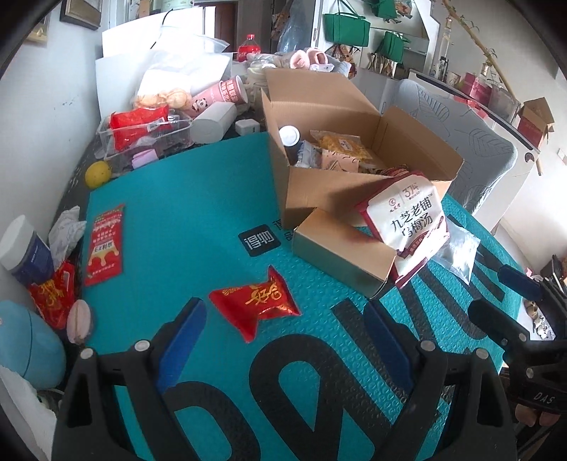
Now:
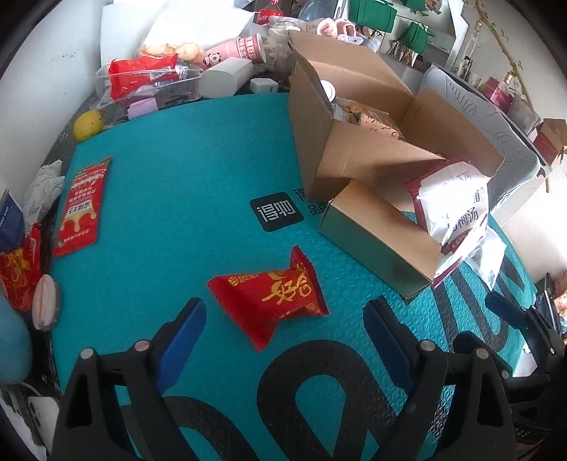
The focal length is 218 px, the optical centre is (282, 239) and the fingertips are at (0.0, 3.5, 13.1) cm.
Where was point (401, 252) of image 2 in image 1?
[356, 262]
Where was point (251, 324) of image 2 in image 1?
[241, 323]
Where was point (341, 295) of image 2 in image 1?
[312, 300]
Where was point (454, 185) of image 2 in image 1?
[401, 199]
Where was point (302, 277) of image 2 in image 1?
[273, 286]
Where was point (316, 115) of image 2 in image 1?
[281, 160]
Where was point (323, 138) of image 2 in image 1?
[285, 180]
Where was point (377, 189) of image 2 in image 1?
[337, 212]
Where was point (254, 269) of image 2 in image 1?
[241, 284]
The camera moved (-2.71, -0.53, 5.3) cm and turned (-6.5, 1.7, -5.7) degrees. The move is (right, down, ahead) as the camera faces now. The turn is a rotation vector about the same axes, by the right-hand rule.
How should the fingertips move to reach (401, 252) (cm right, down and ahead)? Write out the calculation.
Match in image 1: (356, 262)
Lens distortion: too large to triangulate
Depth ≈ 14.3 cm
Right of the camera ≈ 8.7 cm
Down from the camera ≈ 0.9 cm
From the fingertips = (right, down, depth) − fingertips = (8.7, 0.9, 14.3) − (0.0, 3.5, 13.1) = (8.7, -2.6, 1.2) cm
Between the fingers? no
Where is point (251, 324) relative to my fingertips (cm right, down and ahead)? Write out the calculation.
Match in image 1: (241, 323)
Lens distortion: small
With the camera's turn undone = (241, 323) rotated by (6.5, -1.7, 5.7) degrees = (229, 292)
Shift in y = 292 − 324 = -32 px
Pixels from centre = 292 − 239 = 53 px
Depth = (focal length × move down − pixels from centre × move ahead) / shift = (218 × (-0.53) − 53 × 5.3) / (-32) = (-115.54 − 280.9) / (-32) = -396.44 / (-32) = 12.4 cm
Right of the camera ≈ -1.9 cm
Down from the camera ≈ 5.1 cm
From the fingertips = (right, down, depth) − fingertips = (-1.9, 5.1, 12.4) − (0.0, 3.5, 13.1) = (-1.9, 1.6, -0.7) cm
Between the fingers? maybe
